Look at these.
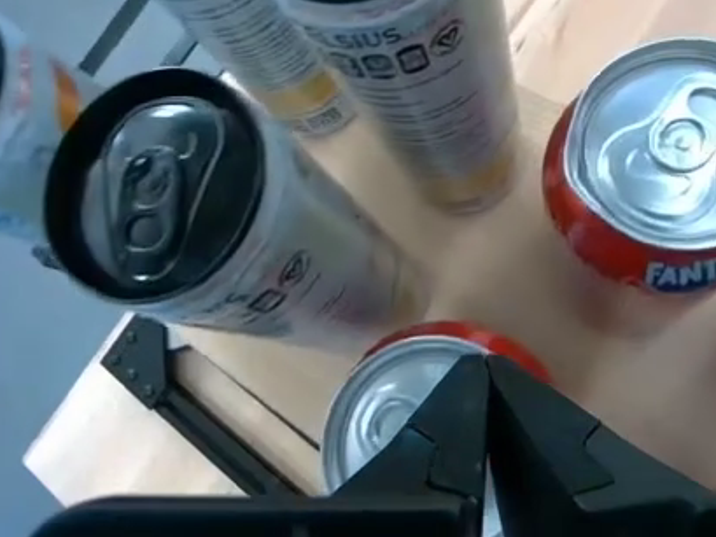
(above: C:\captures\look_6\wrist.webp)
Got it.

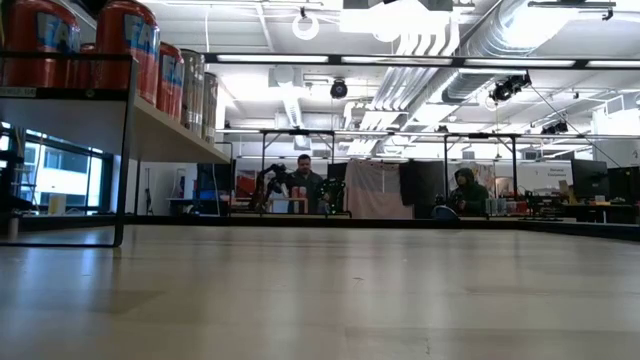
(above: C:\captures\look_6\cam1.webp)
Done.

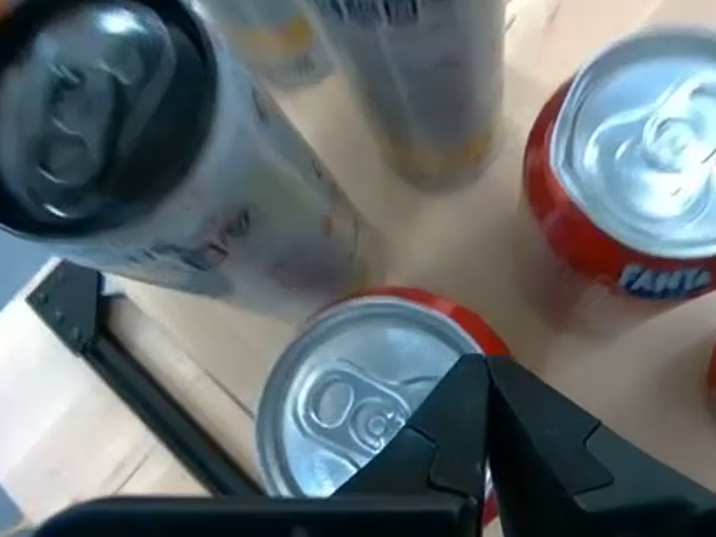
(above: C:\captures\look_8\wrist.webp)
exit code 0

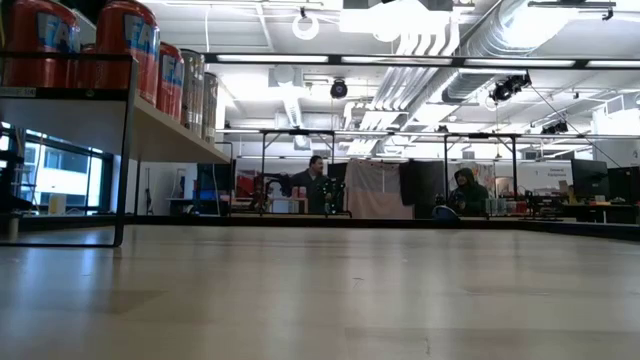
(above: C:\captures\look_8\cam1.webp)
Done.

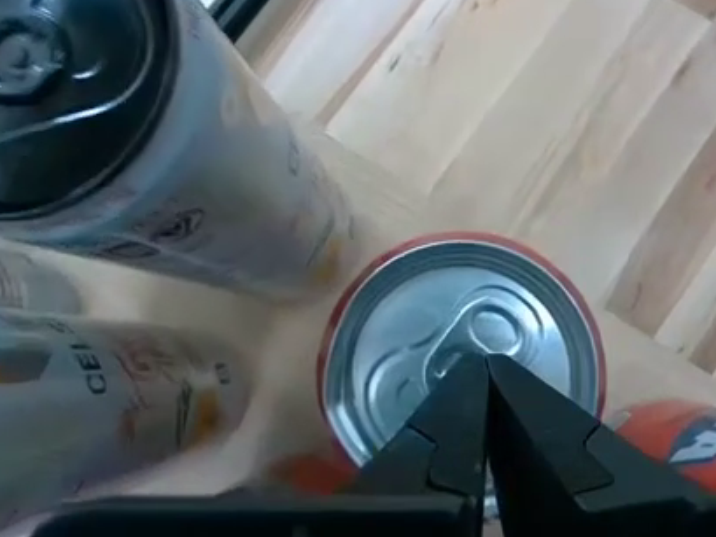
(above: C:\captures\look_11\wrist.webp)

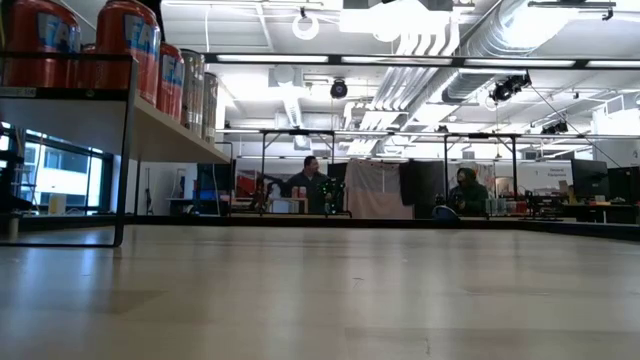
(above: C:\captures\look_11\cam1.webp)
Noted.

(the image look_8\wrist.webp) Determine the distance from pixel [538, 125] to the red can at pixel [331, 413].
84 millimetres.
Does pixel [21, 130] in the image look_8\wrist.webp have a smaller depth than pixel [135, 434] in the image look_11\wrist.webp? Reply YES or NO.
YES.
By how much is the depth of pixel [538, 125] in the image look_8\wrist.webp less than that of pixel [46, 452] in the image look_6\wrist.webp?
357 millimetres.
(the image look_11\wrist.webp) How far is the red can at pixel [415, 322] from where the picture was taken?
118 millimetres.
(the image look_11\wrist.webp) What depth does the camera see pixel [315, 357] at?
238 millimetres.
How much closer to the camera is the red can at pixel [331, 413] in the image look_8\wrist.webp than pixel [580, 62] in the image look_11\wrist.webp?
265 millimetres.
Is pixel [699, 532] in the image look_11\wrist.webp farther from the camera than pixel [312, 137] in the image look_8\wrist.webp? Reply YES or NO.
NO.
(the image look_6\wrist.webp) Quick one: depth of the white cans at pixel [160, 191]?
128 millimetres.
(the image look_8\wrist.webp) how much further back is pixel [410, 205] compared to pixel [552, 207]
126 millimetres.
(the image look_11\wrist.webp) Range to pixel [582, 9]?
391 millimetres.
